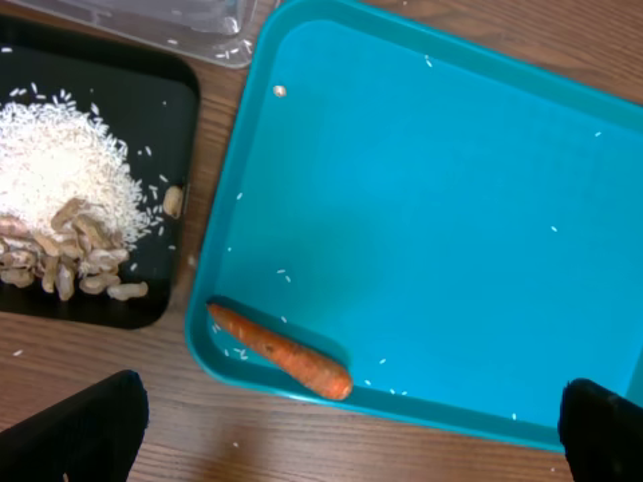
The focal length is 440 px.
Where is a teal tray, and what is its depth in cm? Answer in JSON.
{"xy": [477, 205], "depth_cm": 36.0}
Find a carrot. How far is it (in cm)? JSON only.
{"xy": [322, 375], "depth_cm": 33.1}
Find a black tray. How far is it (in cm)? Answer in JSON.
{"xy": [126, 78], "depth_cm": 30.7}
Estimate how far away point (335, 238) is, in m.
0.347
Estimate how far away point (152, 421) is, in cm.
34.5
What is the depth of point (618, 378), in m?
0.401
